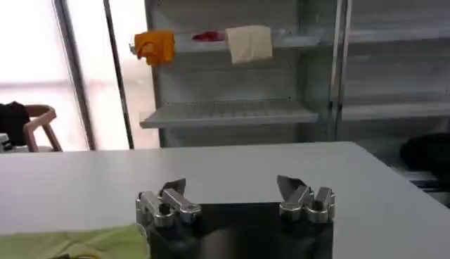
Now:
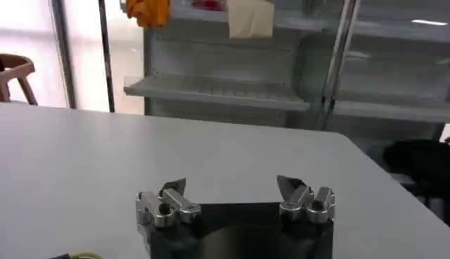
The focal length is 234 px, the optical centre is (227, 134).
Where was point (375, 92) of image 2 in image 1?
[381, 93]
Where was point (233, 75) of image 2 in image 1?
[239, 96]
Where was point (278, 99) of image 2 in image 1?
[286, 114]
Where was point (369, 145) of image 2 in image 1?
[383, 145]
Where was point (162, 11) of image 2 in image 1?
[168, 49]
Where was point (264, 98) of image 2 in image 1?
[273, 114]
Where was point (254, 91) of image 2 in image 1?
[262, 108]
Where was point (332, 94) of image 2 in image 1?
[339, 102]
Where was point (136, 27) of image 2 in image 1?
[144, 65]
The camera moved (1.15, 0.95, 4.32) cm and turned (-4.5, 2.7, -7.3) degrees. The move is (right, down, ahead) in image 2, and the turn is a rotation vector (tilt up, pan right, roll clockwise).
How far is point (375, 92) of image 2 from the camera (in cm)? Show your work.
In image 1: (381, 93)
Lens distortion: small
With the camera's turn undone = (381, 93) rotated by (4.5, -2.7, 7.3) degrees = (373, 94)
Parallax in x = 373 - 375 = -2 px, too small to triangulate
Depth ~ 143.3 cm
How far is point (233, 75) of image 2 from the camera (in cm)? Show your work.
In image 1: (239, 96)
Lens distortion: small
With the camera's turn undone = (239, 96) rotated by (4.5, -2.7, 7.3) degrees = (234, 78)
Parallax in y = 78 - 75 = 3 px, too small to triangulate
Depth ~ 144.8 cm
